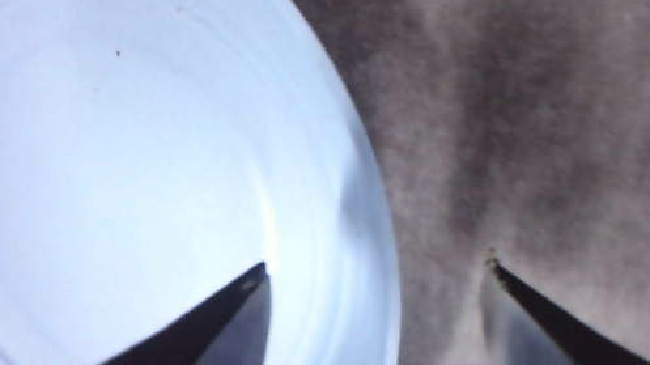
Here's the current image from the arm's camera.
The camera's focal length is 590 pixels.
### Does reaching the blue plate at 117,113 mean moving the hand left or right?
left

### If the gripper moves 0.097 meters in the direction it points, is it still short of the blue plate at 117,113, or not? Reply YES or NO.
NO

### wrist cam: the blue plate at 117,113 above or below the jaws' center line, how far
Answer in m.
up by 0.027 meters

